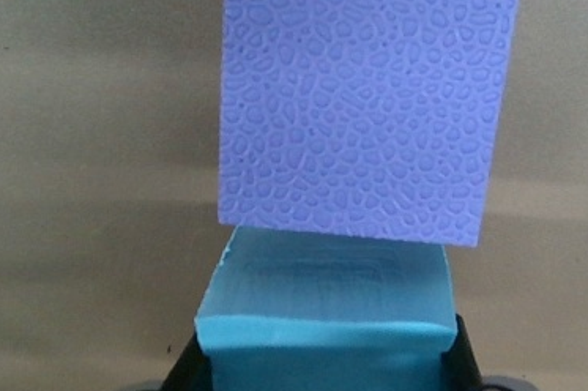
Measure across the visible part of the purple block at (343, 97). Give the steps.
Physical size ~ 5.7 cm
Opposite edges: (223, 85), (497, 113)
Size in pixels = sqrt((497 - 223)**2 + (113 - 85)**2) = 275 px
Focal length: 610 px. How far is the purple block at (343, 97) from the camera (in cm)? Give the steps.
Distance from the camera = focal length * physical size / size in pixels = 610 * 5.7 / 275 = 12.6 cm
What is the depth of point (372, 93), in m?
0.127
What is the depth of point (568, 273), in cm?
20.8
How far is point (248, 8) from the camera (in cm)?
12.3
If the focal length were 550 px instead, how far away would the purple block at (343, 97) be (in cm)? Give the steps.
Distance from the camera = focal length * physical size / size in pixels = 550 * 5.7 / 275 = 11.4 cm
